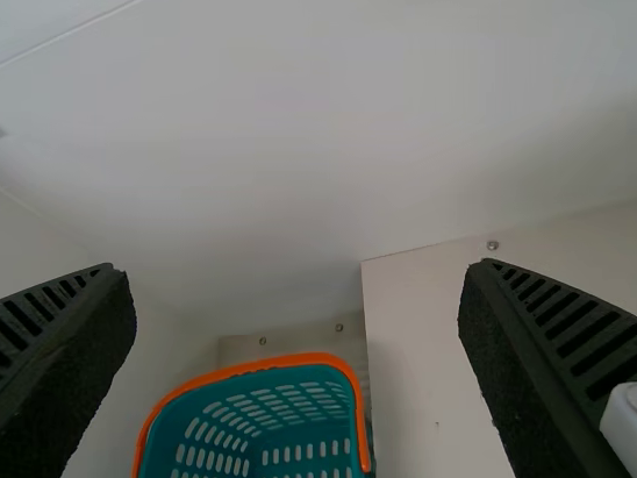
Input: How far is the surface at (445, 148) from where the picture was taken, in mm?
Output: Around 467 mm.
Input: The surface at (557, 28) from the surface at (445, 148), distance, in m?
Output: Roughly 0.146 m in a straight line.
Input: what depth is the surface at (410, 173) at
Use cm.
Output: Approximately 49.7 cm.
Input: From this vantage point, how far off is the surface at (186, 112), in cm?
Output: The depth is 42.8 cm.
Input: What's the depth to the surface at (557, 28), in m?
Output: It's 0.360 m away.
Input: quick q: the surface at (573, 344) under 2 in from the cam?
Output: no
